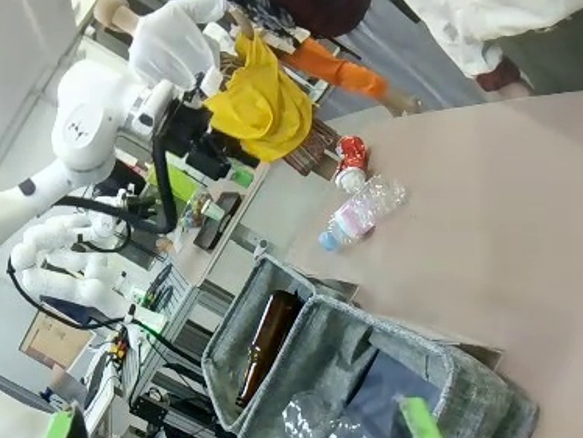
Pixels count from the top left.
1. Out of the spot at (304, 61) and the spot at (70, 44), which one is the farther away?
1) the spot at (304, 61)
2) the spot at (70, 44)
2) the spot at (70, 44)
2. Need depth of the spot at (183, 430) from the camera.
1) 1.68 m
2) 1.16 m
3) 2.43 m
3) 2.43 m
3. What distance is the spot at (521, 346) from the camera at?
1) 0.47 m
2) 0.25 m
1) 0.47 m
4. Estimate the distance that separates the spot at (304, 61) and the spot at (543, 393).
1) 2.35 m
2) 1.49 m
1) 2.35 m
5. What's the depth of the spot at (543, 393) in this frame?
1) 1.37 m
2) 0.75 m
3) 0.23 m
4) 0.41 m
4) 0.41 m
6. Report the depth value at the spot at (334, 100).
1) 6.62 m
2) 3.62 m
2) 3.62 m
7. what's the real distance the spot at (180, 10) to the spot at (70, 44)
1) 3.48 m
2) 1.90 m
1) 3.48 m
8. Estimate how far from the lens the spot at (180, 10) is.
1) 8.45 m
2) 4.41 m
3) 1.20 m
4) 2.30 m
4) 2.30 m
